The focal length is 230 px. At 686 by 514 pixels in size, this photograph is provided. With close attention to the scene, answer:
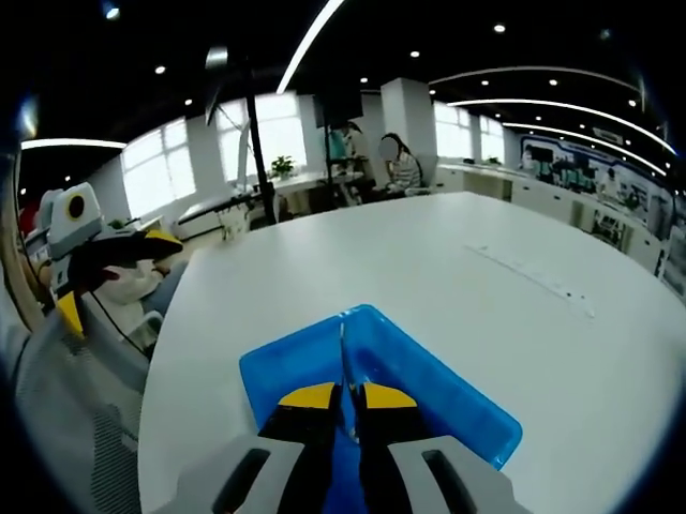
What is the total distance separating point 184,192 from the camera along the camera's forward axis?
3153 mm

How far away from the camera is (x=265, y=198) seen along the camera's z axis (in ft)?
2.601

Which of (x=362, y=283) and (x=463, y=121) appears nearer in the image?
(x=362, y=283)

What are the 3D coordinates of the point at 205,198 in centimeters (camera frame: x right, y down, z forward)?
(-256.5, -138.1, 337.7)

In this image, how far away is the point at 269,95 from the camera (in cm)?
301.6

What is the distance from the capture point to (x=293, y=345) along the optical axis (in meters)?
0.172

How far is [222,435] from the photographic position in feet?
0.447

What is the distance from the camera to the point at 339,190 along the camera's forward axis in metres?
2.180

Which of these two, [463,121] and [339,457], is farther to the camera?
[463,121]

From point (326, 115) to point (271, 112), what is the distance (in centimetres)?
275.0

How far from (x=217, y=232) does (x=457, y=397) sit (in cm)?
424.5

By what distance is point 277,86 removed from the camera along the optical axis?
2.919 meters

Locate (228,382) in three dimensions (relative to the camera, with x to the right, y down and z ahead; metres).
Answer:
(-0.119, 0.110, 0.189)

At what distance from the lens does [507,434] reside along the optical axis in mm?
77

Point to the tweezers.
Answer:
(344, 364)

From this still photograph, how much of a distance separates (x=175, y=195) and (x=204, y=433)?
14.744 ft

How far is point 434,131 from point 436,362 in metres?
4.385
